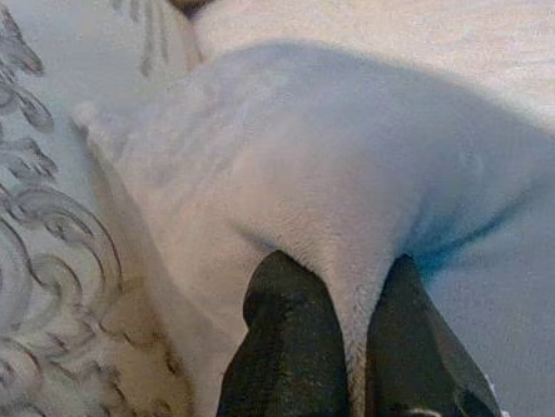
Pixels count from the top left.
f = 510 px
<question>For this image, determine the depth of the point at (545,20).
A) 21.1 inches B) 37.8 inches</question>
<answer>A</answer>
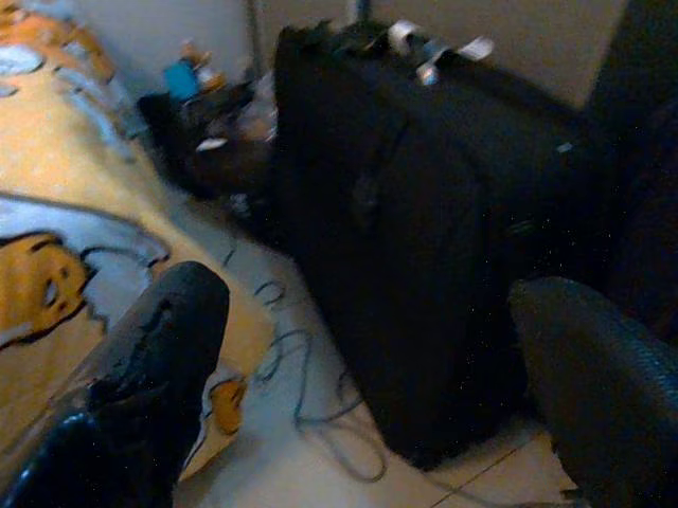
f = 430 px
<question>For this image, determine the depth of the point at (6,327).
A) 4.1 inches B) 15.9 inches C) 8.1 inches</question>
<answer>B</answer>
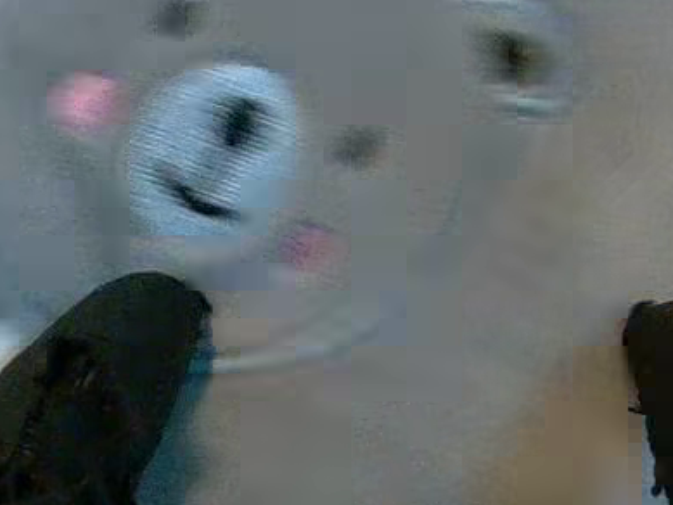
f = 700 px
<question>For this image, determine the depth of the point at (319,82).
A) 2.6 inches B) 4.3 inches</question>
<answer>B</answer>
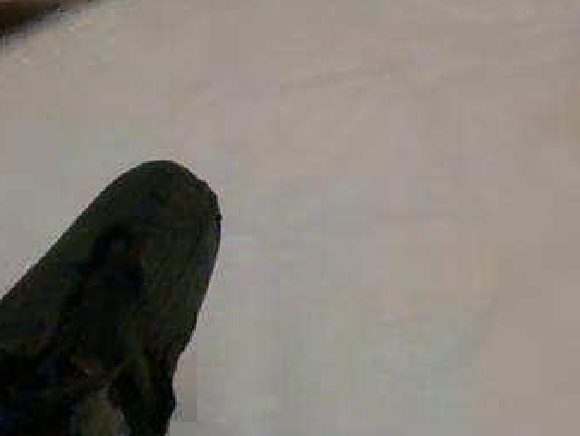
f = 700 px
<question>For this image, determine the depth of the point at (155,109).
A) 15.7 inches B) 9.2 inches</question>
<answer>A</answer>
